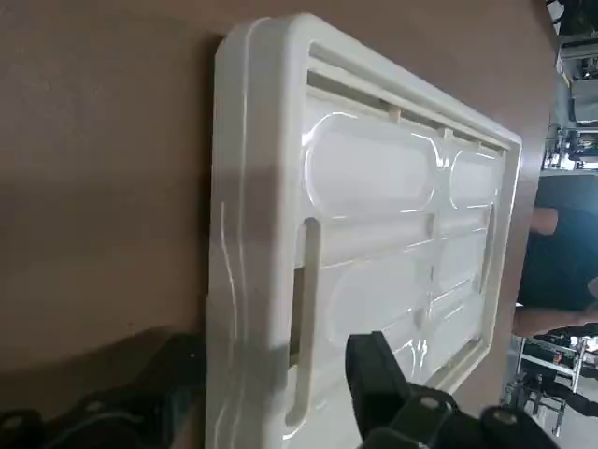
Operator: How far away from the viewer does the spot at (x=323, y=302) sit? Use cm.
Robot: 20.1 cm
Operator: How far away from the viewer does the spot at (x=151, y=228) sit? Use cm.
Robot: 15.4 cm
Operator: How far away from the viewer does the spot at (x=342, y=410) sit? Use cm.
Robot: 23.4 cm
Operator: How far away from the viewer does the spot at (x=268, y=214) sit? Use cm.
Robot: 14.6 cm
